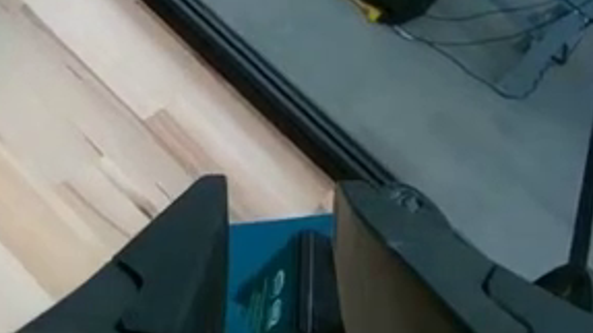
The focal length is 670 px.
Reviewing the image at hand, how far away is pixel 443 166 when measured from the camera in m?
2.460

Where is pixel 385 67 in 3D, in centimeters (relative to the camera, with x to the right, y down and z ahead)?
(35.1, -40.3, 274.1)

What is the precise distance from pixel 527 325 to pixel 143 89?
40.0 centimetres

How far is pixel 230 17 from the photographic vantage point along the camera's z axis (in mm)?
2335

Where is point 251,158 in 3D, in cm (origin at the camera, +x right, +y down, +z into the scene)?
(-3.2, -0.6, 46.3)

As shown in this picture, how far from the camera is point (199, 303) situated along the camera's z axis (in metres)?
0.073

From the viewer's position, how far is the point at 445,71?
3.017 m

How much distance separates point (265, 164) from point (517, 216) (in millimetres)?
2217

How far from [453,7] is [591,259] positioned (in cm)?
141.2

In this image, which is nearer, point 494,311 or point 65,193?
point 494,311

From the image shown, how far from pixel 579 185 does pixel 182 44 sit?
9.200 feet

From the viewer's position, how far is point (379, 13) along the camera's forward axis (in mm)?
3001

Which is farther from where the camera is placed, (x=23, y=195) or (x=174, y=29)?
(x=174, y=29)

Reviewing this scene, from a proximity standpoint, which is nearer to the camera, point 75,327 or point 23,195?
point 75,327

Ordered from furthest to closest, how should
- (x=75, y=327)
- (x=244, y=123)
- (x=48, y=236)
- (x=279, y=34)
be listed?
(x=279, y=34) > (x=244, y=123) > (x=48, y=236) > (x=75, y=327)

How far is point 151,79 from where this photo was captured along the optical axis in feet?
1.484

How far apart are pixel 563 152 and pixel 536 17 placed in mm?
708

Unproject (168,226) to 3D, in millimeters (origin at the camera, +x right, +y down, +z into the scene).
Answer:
(-16, 7, 84)

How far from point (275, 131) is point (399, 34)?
264.1 cm

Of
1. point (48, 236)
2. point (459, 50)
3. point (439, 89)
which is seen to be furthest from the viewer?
point (459, 50)

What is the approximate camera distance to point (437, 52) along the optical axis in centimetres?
309.7

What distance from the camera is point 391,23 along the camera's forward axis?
3.046 metres

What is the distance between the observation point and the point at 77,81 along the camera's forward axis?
41.0cm
